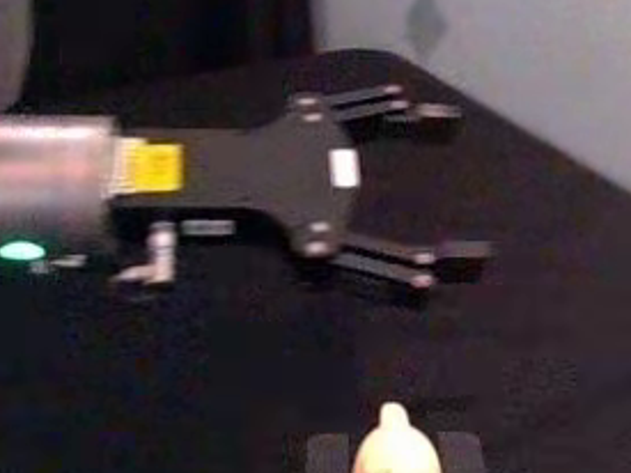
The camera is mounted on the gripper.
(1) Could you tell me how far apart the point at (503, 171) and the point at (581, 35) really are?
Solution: 0.111m
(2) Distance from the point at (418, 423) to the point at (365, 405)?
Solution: 0.028m
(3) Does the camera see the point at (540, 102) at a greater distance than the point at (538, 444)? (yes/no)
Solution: yes
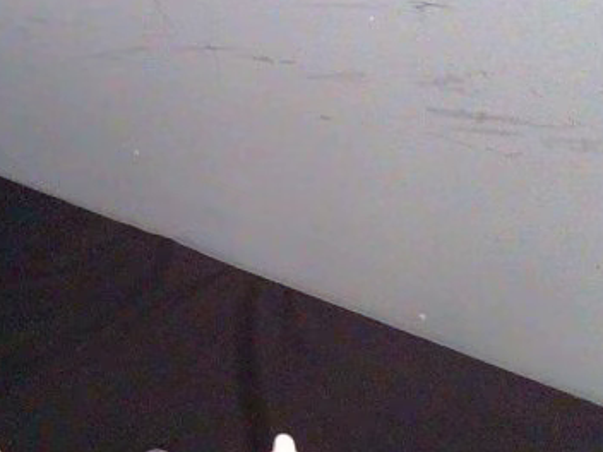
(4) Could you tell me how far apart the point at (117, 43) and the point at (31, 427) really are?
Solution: 0.326m
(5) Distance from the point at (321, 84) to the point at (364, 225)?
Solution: 0.101m
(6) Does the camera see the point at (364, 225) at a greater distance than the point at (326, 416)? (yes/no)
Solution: yes
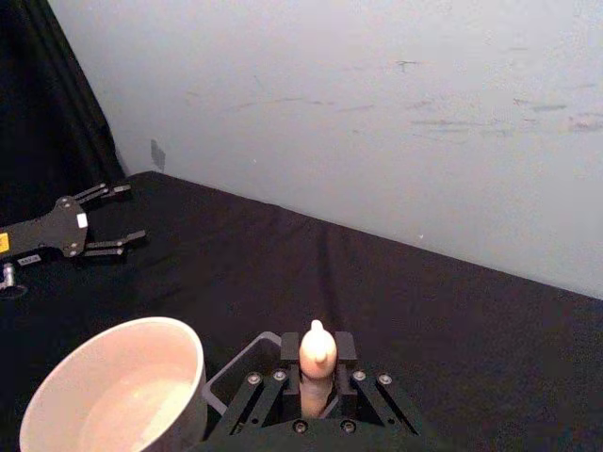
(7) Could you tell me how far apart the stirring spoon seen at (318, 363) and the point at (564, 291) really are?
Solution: 0.339m
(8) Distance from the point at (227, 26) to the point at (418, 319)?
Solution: 0.442m
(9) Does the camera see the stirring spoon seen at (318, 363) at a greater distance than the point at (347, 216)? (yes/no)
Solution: no
